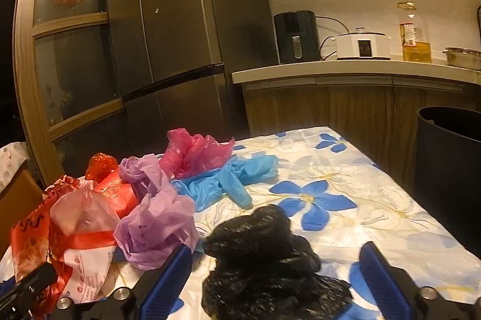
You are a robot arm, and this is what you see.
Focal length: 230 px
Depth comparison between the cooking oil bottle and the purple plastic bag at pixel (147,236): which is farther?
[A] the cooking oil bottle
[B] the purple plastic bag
A
